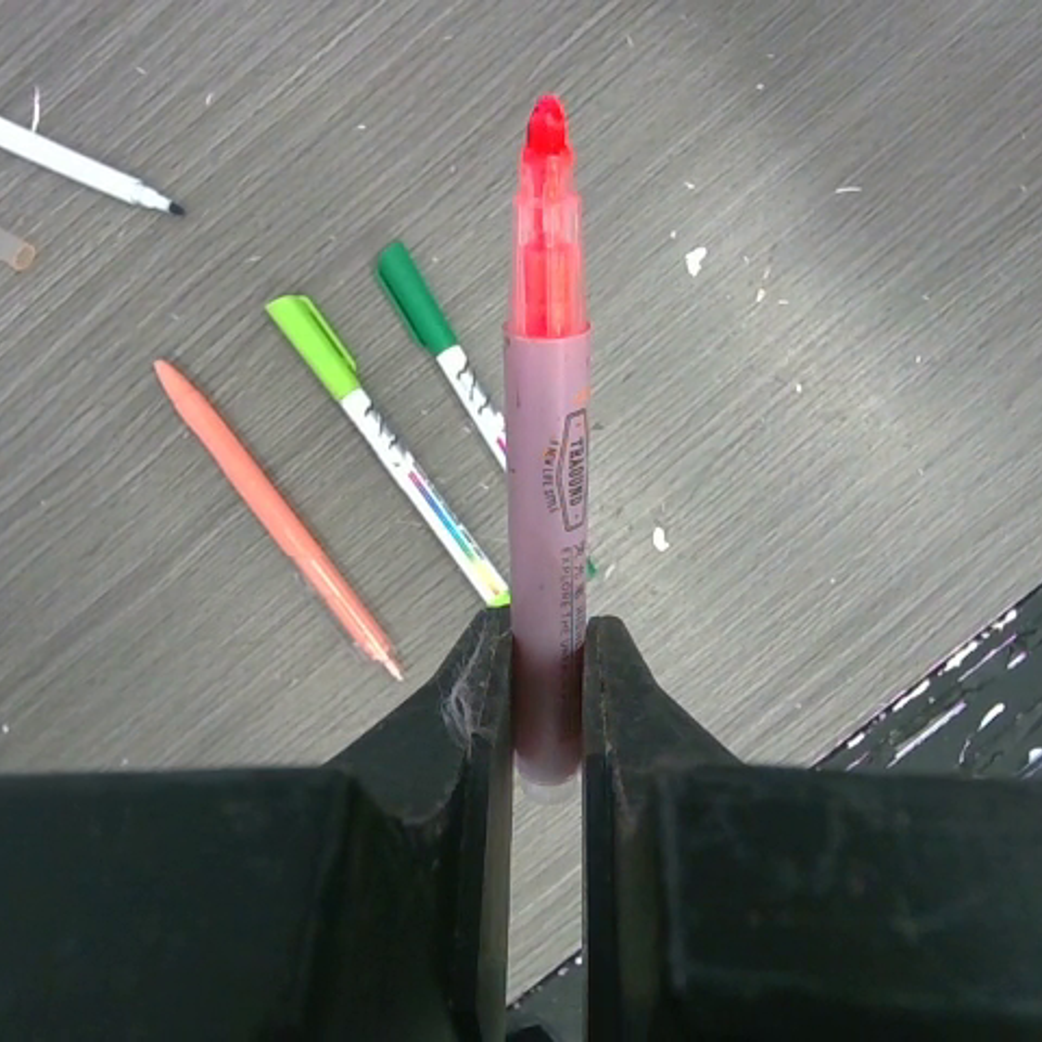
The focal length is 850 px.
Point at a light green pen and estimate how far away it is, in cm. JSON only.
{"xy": [298, 320], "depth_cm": 30.0}
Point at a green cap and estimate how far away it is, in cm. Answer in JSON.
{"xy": [400, 276], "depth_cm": 30.3}
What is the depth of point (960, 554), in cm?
34.3
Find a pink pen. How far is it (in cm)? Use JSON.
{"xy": [550, 331], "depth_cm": 10.0}
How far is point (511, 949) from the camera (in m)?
0.347
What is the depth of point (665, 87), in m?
0.311
